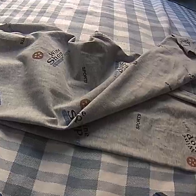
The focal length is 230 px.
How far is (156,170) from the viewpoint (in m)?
0.263

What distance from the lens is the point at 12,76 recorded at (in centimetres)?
31.4

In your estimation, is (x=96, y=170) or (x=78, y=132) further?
(x=78, y=132)

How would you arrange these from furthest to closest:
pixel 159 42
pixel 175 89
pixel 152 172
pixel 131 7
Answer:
1. pixel 131 7
2. pixel 159 42
3. pixel 175 89
4. pixel 152 172

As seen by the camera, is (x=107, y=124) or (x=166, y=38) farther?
(x=166, y=38)

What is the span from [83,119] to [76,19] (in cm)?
30.9

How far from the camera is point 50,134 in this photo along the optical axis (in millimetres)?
265

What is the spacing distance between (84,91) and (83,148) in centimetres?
9.4

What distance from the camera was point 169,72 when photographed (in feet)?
1.304

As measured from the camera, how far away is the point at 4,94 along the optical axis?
0.950ft

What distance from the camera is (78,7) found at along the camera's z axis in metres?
0.560

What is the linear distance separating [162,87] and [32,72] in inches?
7.71

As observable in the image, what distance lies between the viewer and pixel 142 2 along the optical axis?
70.1 cm

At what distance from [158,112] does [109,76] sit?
92 millimetres

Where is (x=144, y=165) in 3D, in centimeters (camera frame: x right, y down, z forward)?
(5.7, 7.9, 26.4)

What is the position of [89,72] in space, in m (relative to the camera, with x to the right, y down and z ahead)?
(-0.012, -0.038, 0.336)

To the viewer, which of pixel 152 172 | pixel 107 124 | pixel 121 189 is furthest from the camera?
pixel 107 124

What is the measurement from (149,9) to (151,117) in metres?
0.468

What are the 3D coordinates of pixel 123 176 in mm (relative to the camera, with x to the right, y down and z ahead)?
(29, 87, 247)

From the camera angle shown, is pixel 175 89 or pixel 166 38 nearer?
pixel 175 89

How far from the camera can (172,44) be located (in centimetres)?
51.2

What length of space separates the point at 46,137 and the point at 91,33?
0.913ft

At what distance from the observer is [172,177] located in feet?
0.855
